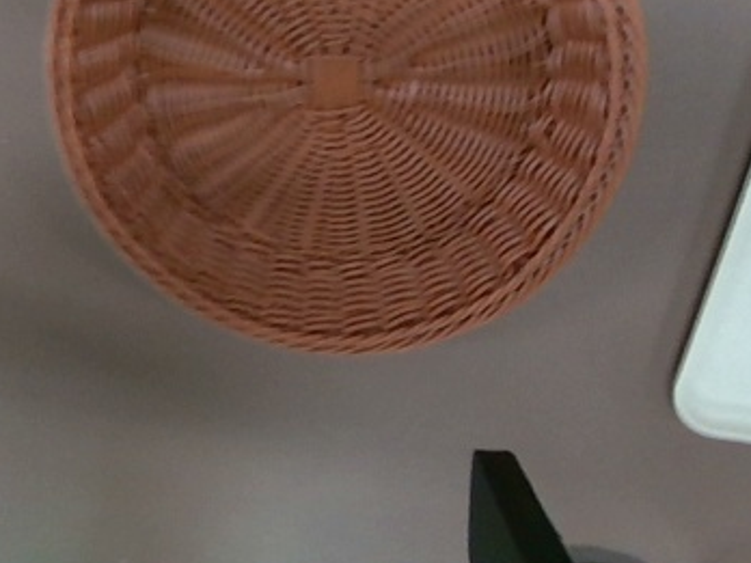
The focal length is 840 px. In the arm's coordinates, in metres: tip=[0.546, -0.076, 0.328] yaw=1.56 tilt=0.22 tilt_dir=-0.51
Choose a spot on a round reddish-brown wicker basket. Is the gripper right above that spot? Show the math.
Round reddish-brown wicker basket: at (344, 61)
Where the gripper would land: (328, 87)
Error right in the image ≈ 0.008 m
Error up in the image ≈ 0.014 m
Image right, in the arm's axes = (cos(yaw), sin(yaw)) = (cos(1.56), sin(1.56)) = (0.011, 1.000)
Image up, in the arm's axes = (-sin(yaw), cos(yaw)) = (-1.000, 0.011)
Move = error right × image right + error up × image up = 0.008 × (0.011, 1.000) + 0.014 × (-1.000, 0.011) = (-0.014, 0.008) m
Goal = tip + move = (0.546, -0.076) + (-0.014, 0.008) = (0.532, -0.068) m
Length of the move = √((-0.014)² + 0.008²) = 0.016 m
Lined up (within 0.02 m)? 0.016 < 0.02, so yes
